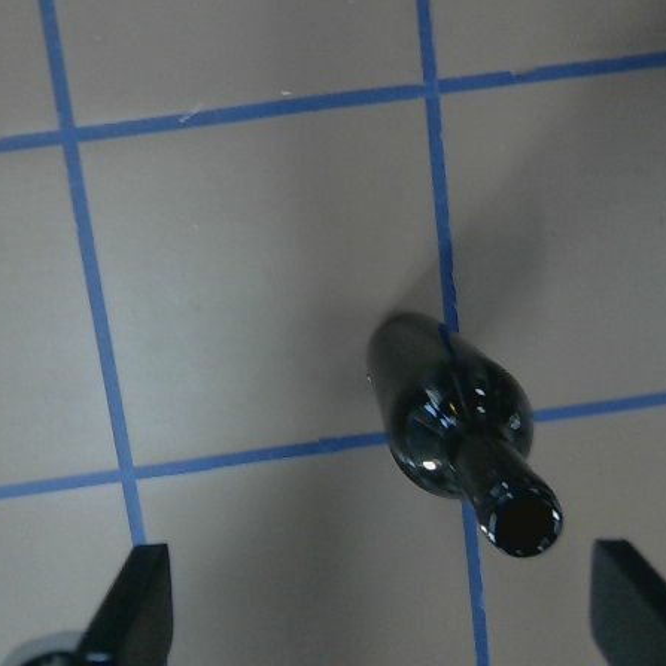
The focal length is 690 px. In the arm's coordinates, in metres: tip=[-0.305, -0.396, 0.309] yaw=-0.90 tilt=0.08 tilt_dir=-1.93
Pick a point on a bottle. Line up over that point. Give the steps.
Bottle: at (459, 420)
Spot straight below the gripper: (323, 316)
Gap right in the image: about 0.055 m
Gap up in the image: about -0.018 m
Image right, in the arm's axes = (cos(yaw), sin(yaw)) = (cos(-0.90), sin(-0.90)) = (0.622, -0.783)
Image up, in the arm's axes = (-sin(yaw), cos(yaw)) = (0.783, 0.622)
Move = gap right * image right + gap up * image up = 0.055 * (0.622, -0.783) + (-0.018) * (0.783, 0.622) = (0.020, -0.054) m
New position = tip + move = (-0.305, -0.396) + (0.020, -0.054) = (-0.285, -0.450) m
Length of the move = sqrt(0.020^2 + (-0.054)^2) = 0.058 m
Lined up before moving (within 0.02 m)? 0.058 >= 0.02, so no
